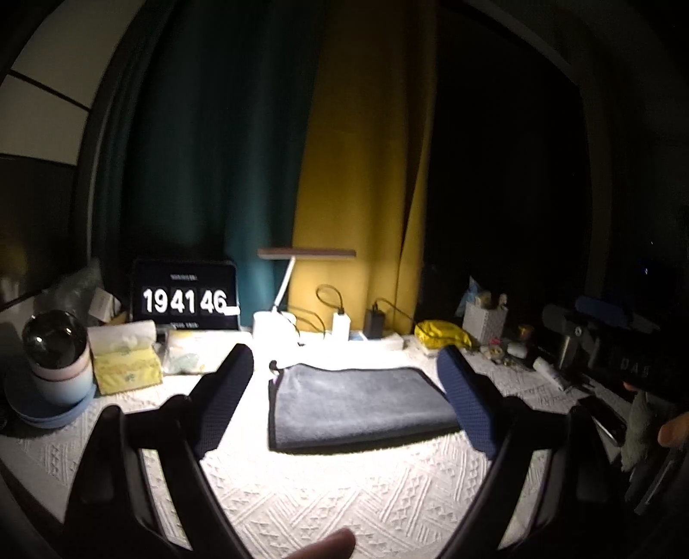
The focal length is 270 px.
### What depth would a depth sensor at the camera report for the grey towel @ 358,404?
Around 0.388m

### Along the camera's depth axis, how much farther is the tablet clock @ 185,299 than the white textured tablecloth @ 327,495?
Around 0.272m

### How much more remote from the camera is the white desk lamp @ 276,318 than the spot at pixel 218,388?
Around 0.470m

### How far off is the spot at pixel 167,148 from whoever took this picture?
Around 0.460m

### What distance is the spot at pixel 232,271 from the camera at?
Around 0.563m

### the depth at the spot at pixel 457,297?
Around 0.718m

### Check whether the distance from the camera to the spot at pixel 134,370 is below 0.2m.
No

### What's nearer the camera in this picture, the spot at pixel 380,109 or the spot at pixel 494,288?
The spot at pixel 380,109

